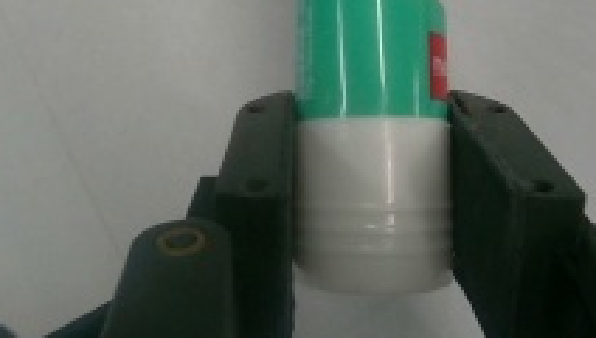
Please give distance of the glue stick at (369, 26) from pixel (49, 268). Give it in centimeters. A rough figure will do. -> ~12 cm
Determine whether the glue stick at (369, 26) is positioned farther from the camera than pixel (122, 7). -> No
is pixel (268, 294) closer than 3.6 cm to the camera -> No
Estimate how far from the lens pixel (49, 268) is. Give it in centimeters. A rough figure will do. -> Its depth is about 16 cm.
